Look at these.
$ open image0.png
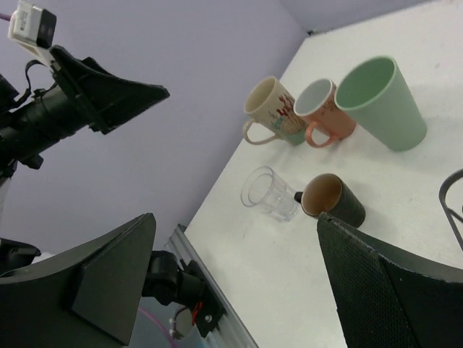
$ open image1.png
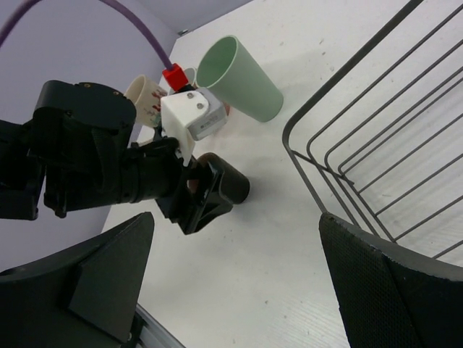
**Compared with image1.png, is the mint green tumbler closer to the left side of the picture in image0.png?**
no

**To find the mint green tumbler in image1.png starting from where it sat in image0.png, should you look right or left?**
left

